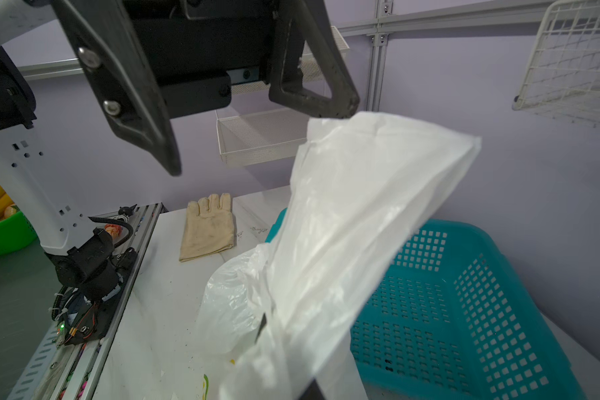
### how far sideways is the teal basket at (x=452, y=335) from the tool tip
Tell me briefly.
From here, 27.3 cm to the right.

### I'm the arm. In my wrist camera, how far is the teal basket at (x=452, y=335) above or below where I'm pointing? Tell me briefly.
Just 25.0 cm down.

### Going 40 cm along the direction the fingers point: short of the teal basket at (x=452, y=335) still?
no

